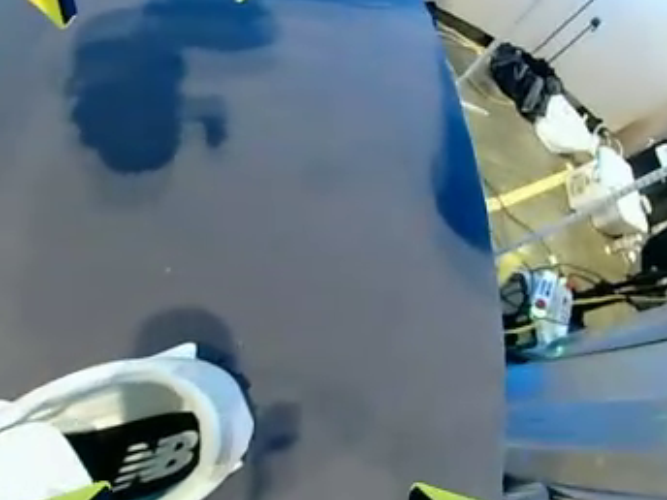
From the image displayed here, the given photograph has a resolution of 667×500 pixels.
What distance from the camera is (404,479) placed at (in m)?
0.294

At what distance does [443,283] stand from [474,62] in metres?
1.976

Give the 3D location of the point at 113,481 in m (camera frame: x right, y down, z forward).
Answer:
(-0.124, 0.129, 0.181)

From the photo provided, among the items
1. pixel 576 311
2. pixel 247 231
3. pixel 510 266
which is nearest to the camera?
pixel 247 231

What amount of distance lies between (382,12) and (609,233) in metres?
2.038

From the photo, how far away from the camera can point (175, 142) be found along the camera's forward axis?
12.73 inches

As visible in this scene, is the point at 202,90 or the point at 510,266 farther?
the point at 510,266

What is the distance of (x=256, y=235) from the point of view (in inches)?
12.57

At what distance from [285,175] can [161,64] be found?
17.1 cm

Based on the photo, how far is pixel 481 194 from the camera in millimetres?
434

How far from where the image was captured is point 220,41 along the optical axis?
384mm

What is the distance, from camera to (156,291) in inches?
10.83

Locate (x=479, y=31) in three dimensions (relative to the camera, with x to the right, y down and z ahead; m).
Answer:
(0.838, -1.231, 1.943)

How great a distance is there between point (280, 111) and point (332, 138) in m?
0.055

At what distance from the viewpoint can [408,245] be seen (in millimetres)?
370

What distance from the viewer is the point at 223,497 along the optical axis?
24.1 centimetres

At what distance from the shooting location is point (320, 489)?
26.8 centimetres

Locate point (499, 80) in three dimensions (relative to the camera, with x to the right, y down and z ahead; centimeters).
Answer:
(90.2, -93.6, 194.7)

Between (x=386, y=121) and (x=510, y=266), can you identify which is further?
(x=510, y=266)

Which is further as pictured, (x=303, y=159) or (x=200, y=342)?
(x=303, y=159)

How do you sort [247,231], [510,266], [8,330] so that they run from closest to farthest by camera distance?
[8,330], [247,231], [510,266]

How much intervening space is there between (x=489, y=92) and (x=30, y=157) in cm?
209.8

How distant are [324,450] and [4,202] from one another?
326 mm
